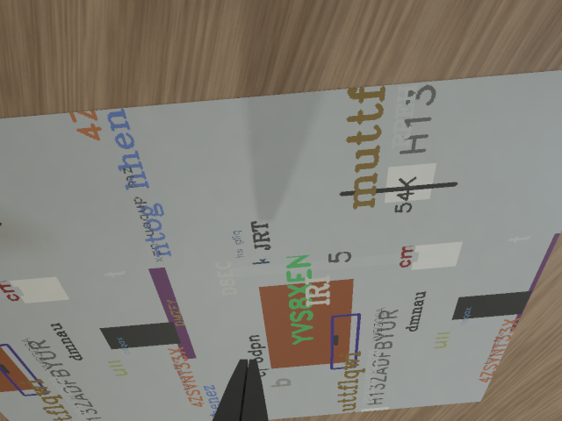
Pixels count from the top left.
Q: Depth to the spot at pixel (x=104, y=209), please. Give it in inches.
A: The depth is 5.3 inches.
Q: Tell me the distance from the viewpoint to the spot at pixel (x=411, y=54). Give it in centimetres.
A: That's 11.0 centimetres.
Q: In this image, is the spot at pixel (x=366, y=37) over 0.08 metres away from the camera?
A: Yep
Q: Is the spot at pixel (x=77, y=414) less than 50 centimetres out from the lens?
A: Yep
